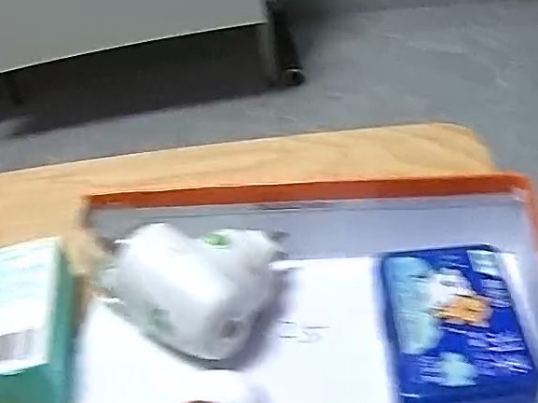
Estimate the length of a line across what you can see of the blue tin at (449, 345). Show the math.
Physical size ≈ 5.6 cm
Endpoints: (389, 353), (527, 335)
Size in pixels = √((527 − 389)² + (353 − 335)²) = 139 px
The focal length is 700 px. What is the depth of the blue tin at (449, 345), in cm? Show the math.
Distance from the camera = focal length × physical size ÷ size in pixels = 700 × 5.6 ÷ 139 = 28.2 cm
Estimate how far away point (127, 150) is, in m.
1.26
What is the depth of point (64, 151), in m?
1.28
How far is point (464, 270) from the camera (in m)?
0.30
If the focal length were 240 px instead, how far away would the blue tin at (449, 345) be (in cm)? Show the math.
Distance from the camera = focal length × physical size ÷ size in pixels = 240 × 5.6 ÷ 139 = 9.7 cm
